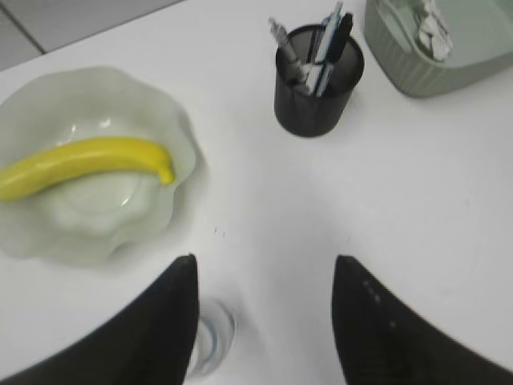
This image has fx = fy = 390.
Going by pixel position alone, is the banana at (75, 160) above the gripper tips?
yes

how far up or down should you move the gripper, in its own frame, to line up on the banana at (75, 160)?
down 2.0 inches

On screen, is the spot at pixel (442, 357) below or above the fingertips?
below

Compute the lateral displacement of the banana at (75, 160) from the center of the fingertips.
left 7.3 inches

